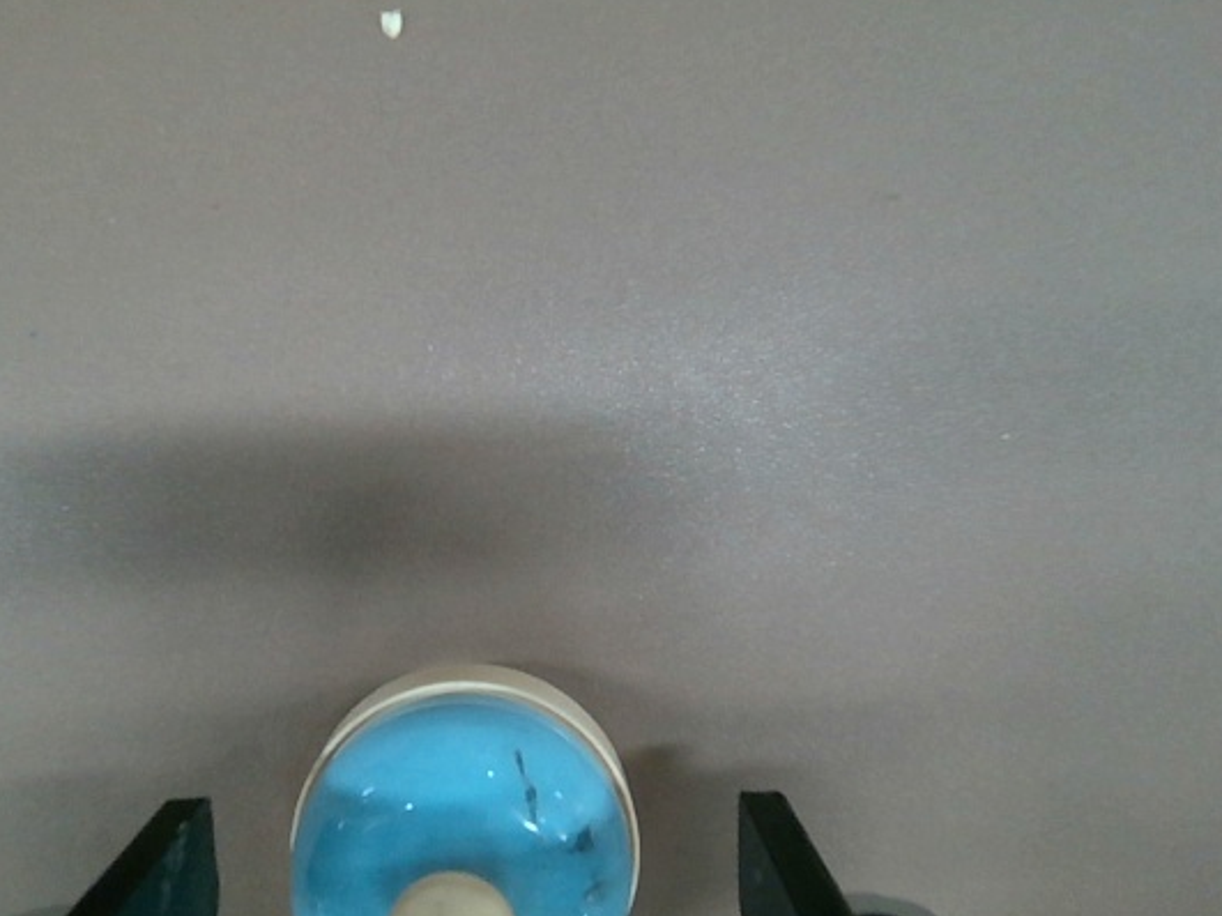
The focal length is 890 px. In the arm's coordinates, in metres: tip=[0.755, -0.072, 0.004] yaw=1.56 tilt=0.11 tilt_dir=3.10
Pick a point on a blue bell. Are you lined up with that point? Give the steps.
Blue bell: pixel (461, 866)
Going straight down, the gripper lands at: (476, 811)
Gap right in the image ≈ -0.001 m
Gap up in the image ≈ 0.000 m
Image right, in the arm's axes = (cos(yaw), sin(yaw)) = (cos(1.56), sin(1.56)) = (0.011, 1.000)
Image up, in the arm's axes = (-sin(yaw), cos(yaw)) = (-1.000, 0.011)
Move = gap right × image right + gap up × image up = -0.001 × (0.011, 1.000) + 0.000 × (-1.000, 0.011) = (0.000, -0.001) m
Target = tip + move = (0.755, -0.072) + (0.000, -0.001) = (0.755, -0.073) m
Distance to move = √(0.000² + (-0.001)²) = 0.001 m
Lined up (within 0.02 m)? 0.001 < 0.02, so yes
